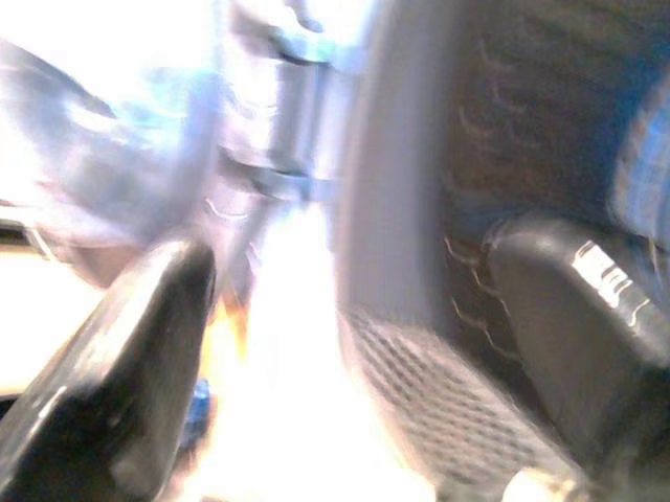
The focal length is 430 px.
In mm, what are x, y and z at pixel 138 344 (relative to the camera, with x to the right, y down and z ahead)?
(-28, 14, 60)

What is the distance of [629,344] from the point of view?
68 mm

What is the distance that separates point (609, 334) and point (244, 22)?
0.804 feet

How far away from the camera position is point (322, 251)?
26.2 centimetres

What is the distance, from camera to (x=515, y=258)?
0.258ft

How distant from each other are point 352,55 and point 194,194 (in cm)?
13.7

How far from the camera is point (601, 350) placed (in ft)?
0.233

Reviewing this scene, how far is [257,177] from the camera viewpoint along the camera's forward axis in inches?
10.61

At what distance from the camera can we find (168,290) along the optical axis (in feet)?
0.226

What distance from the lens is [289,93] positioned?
0.253 metres

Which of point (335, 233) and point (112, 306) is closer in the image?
point (112, 306)

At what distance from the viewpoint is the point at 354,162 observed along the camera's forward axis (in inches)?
10.08

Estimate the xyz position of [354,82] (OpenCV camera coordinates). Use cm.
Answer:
(1.1, -9.4, 24.3)

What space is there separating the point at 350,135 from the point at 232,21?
0.094 meters

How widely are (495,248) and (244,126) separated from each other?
215mm

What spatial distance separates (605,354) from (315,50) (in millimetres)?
222

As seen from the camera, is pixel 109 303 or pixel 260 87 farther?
pixel 260 87

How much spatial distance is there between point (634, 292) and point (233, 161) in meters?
0.245

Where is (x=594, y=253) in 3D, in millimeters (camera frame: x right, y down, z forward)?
(40, 1, 66)

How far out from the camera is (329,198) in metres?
0.258

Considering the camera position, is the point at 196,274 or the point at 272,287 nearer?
the point at 196,274
